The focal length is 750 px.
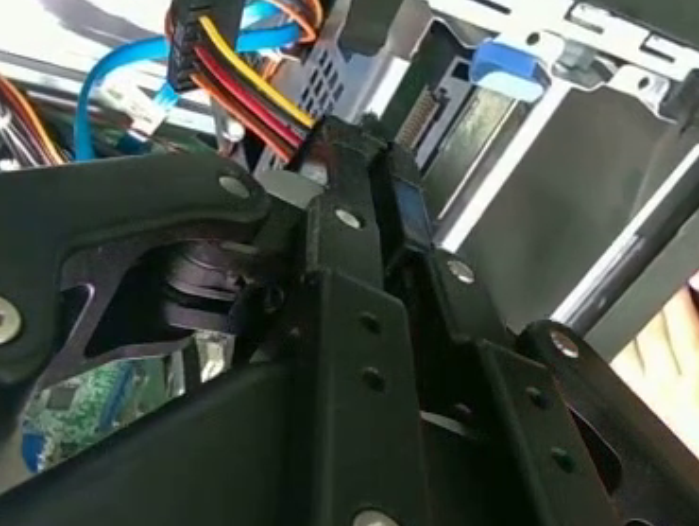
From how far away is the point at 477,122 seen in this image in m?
0.19

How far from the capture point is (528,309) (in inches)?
10.64

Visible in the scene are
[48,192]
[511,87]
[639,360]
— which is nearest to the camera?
[48,192]

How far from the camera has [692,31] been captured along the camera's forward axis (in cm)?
15.9

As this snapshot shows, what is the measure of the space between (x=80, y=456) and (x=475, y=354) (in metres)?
0.06

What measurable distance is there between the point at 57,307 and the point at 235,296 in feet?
0.14

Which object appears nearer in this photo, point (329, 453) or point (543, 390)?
point (329, 453)

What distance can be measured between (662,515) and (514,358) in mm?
28

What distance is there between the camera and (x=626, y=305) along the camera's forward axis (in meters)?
0.22

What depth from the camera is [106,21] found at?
302 millimetres

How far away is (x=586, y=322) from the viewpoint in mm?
226

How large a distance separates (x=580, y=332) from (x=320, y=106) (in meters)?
0.10

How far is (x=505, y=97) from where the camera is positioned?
7.31 inches

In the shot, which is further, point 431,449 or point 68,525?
point 431,449

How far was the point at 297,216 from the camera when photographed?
12.3 cm

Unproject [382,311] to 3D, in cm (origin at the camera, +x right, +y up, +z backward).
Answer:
(0.4, -0.6, -9.9)

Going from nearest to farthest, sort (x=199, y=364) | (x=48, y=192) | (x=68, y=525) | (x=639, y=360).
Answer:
(x=68, y=525), (x=48, y=192), (x=199, y=364), (x=639, y=360)

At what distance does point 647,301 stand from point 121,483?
0.612 feet

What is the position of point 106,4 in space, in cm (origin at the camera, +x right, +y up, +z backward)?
(-10.0, 10.6, -29.7)

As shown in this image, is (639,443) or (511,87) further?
(511,87)

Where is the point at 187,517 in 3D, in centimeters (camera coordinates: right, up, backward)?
(-1.5, -2.3, -6.9)

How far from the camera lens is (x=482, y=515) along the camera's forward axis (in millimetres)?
87

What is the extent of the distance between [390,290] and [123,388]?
12.33 inches
